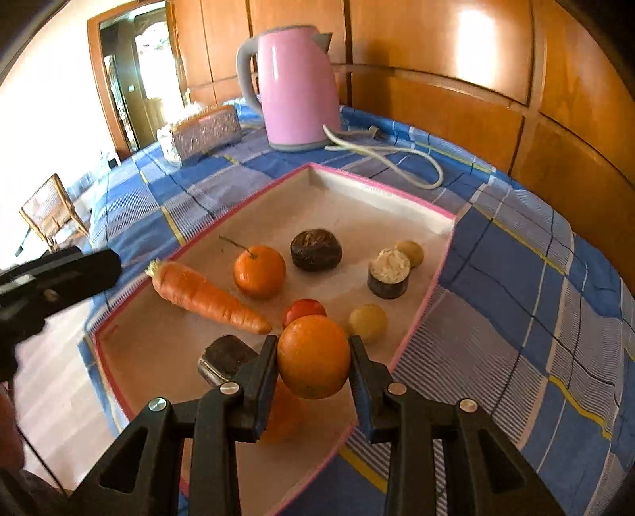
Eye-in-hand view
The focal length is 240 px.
Horizontally in the camera view, the space between the pink kettle at (296, 79) and the carrot at (177, 283) lies on which side of the pink kettle at (296, 79), left or right? Answer: Left.
If a flash went off at the camera, which object would its light reach last, the carrot at (177, 283) or the orange at (314, 353)? Answer: The carrot.
In normalised coordinates running from -1 at the left edge to +1 at the right edge, is the carrot at (177, 283)'s horizontal coordinate positive or negative? Answer: Negative.
When painting this scene from back to front, would the pink kettle at (296, 79) be painted before the small red fruit at (303, 307)? Answer: Yes.
With scissors working up from the picture's bottom, which of the pink kettle at (296, 79) or the carrot at (177, 283) do they reach first? Answer: The carrot.
